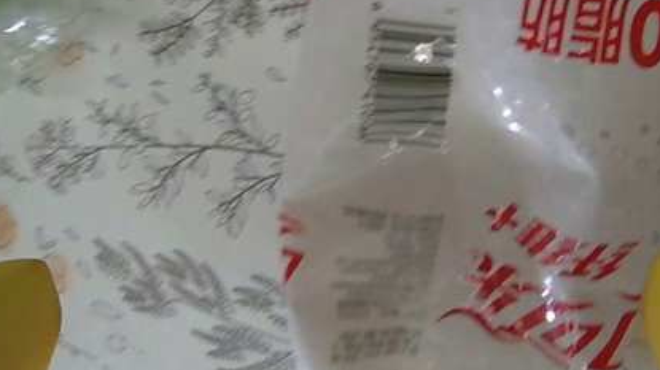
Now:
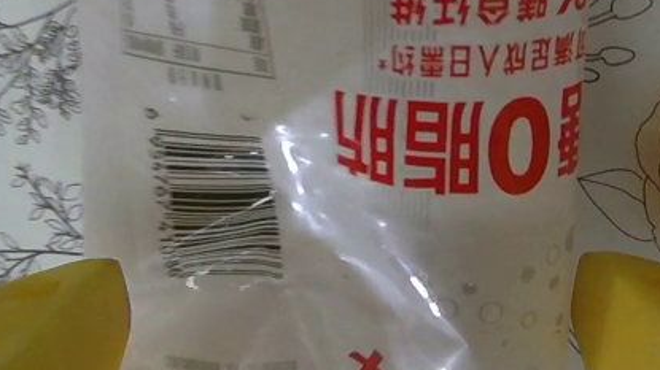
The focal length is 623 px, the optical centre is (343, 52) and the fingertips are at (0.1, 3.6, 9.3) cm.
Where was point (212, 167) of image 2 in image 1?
[413, 50]
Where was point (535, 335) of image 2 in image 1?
[643, 179]
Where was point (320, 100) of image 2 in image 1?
out of view
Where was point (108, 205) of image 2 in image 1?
[323, 79]
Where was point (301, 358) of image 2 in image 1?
[448, 213]
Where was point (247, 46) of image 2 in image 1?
out of view
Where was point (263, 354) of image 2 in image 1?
[420, 208]
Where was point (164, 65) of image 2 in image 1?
out of view
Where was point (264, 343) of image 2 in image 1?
[422, 199]
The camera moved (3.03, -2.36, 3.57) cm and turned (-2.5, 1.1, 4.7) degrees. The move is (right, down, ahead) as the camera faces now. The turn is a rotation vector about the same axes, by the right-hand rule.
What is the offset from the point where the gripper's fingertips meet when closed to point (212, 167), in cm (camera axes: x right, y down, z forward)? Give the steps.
In image 1: (413, 50)
Lens distortion: small
Corrected for the turn = (413, 50) rotated by (2.5, -1.1, -4.7) degrees = (399, 18)
Disparity in x = 399 - 212 = 187 px
Pixels from centre = 399 - 343 = 56 px
Depth = (focal length · move right - pixels from centre · move ahead) / disparity = (623 · 3.03 - 56 · 3.57) / 187 = (1887.69 - 199.92) / 187 = 1687.77 / 187 = 9.0 cm
Right of the camera = (x - centre x) · depth / focal length = (212 - 343) · 9.0 / 623 = -1.9 cm
Down from the camera = (y - centre y) · depth / focal length = (167 - 52) · 9.0 / 623 = 1.7 cm
Offset = (right, down, depth) - fingertips = (-1.9, 1.7, 9.0) - (0.1, 3.6, 9.3) = (-2.0, -1.9, -0.3) cm
Would closing now pinch that exact spot? no
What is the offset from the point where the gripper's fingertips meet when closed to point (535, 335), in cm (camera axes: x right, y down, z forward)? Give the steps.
In image 1: (643, 179)
Lens distortion: small
Corrected for the turn = (643, 179) rotated by (2.5, -1.1, -4.7) degrees = (634, 126)
Disparity in y = 126 - 335 = -209 px
Pixels from centre = 126 - 52 = 74 px
Depth = (focal length · move down - pixels from centre · move ahead) / disparity = (623 · (-2.36) - 74 · 3.57) / (-209) = (-1470.28 - 264.18) / (-209) = -1734.46 / (-209) = 8.3 cm
Right of the camera = (x - centre x) · depth / focal length = (535 - 343) · 8.3 / 623 = 2.6 cm
Down from the camera = (y - centre y) · depth / focal length = (335 - 52) · 8.3 / 623 = 3.8 cm
Offset = (right, down, depth) - fingertips = (2.6, 3.8, 8.3) - (0.1, 3.6, 9.3) = (2.5, 0.2, -1.0) cm
Would closing now pinch that exact spot? maybe
